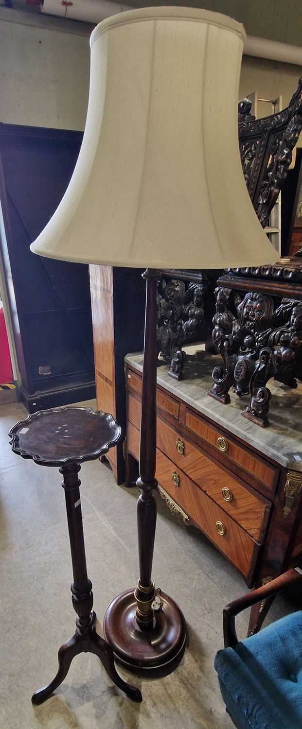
* **the lamp stem seen at <149, 460> camera distance (meters):** 1.29
* **est. distance the round wooden lamp base seen at <147, 642> to the lamp stem seen at <149, 460> (meters):** 0.75
* **the lamp stem seen at <149, 460> actual length (meters):** 1.05
* **breadth of the round wooden lamp base seen at <147, 642> (meters):** 0.32
* **required jaw opening for the lamp stem seen at <149, 460> (meters):** 0.04
